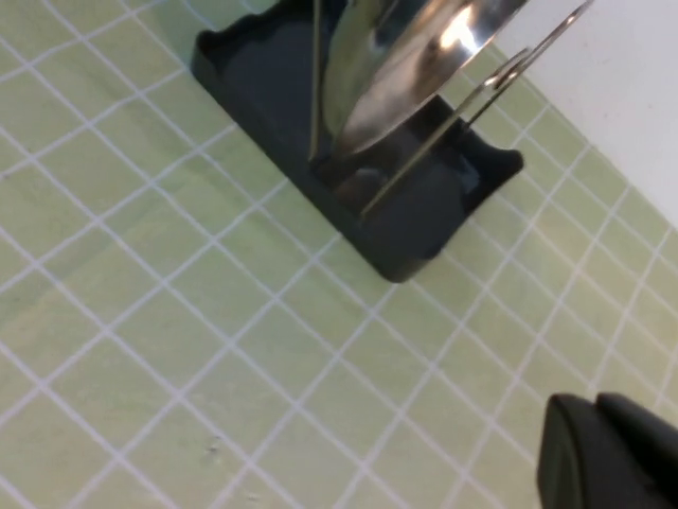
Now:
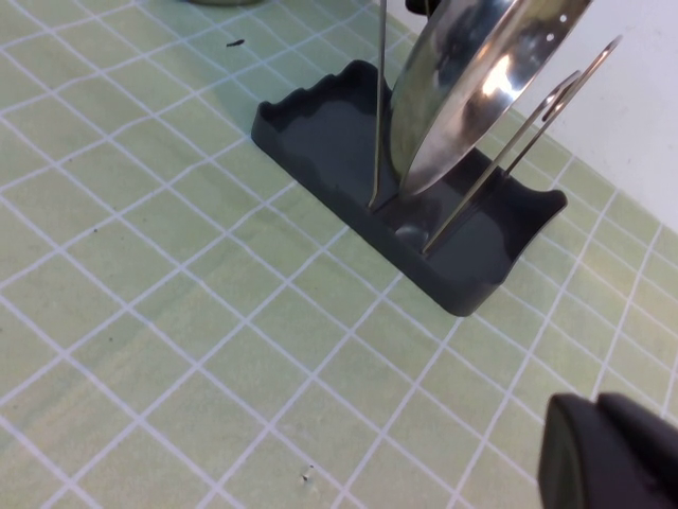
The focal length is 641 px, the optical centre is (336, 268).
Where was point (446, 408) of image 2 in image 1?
[366, 380]
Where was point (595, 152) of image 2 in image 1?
[571, 102]
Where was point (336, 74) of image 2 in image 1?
out of view
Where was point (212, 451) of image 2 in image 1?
[114, 421]
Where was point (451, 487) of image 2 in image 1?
[360, 460]
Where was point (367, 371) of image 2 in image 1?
[288, 339]
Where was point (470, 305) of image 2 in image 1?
[407, 272]
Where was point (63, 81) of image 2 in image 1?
out of view
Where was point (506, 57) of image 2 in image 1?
[469, 8]
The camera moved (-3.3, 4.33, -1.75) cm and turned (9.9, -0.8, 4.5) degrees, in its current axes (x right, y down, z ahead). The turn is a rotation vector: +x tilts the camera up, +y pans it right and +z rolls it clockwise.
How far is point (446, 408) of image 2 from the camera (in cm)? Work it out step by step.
Same point in image 1: (366, 380)
Lens distortion: small
Corrected for the turn = (366, 380) rotated by (-9.9, 0.8, -4.5) degrees = (390, 496)
Shift in y = 496 - 408 = 88 px
Pixels from centre = 496 - 268 = 228 px
Depth = (focal length × move down - pixels from centre × move ahead) / shift = (641 × 4.33 - 228 × (-1.75)) / 88 = (2775.53 - (-399)) / 88 = 3174.53 / 88 = 36.1 cm
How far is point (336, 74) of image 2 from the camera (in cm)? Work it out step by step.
Same point in image 1: out of view, so can't triangulate
Estimated depth ≈ 52.1 cm
